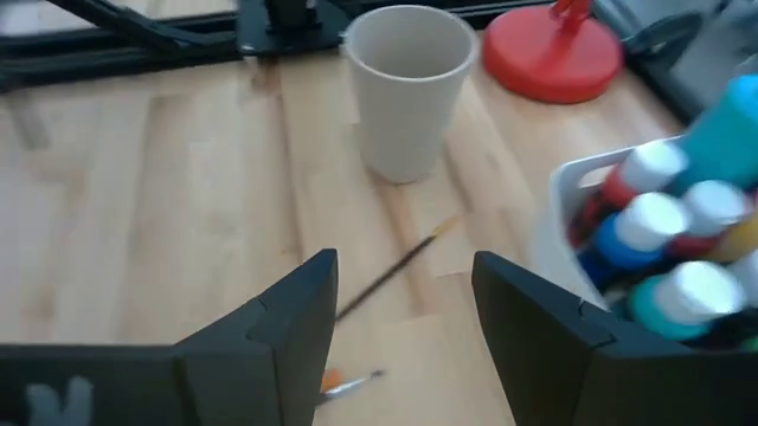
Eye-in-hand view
- What distance along the pointing axis separates the jaws from the white cup? No need to be exact. Write numbers in words.
- One hundred fifty-eight millimetres
- How should the TCP move vertically in its camera image, up or down, to point straight at the white cup?
- Up
